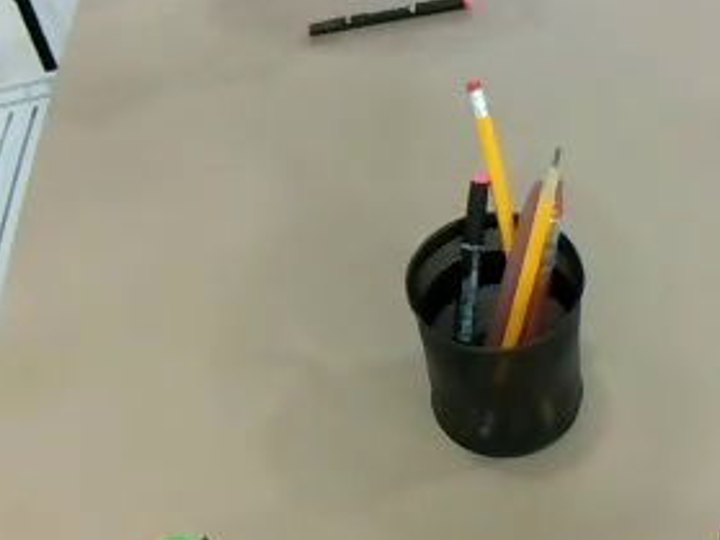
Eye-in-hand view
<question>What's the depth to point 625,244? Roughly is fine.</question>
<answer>55 cm from the camera.</answer>
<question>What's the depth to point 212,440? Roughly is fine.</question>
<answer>51 cm from the camera.</answer>
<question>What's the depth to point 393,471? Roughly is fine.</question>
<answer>48 cm from the camera.</answer>
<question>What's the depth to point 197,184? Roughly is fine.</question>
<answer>65 cm from the camera.</answer>
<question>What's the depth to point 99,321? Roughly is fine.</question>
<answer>59 cm from the camera.</answer>
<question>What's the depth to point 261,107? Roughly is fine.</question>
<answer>69 cm from the camera.</answer>
